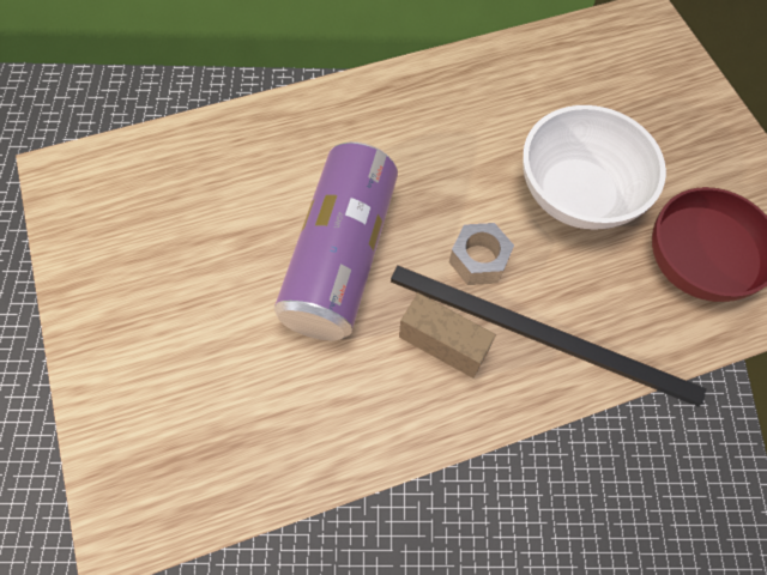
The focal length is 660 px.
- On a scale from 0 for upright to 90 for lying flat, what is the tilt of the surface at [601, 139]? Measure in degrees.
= 32
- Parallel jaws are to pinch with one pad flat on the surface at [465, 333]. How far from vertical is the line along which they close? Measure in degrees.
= 0
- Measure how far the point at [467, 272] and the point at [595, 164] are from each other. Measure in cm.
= 15
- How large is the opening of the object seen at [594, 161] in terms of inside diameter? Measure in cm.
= 9
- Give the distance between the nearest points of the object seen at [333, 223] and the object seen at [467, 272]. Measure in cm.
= 5
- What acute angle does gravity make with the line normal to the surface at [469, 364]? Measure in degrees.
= 89
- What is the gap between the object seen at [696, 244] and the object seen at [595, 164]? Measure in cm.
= 1
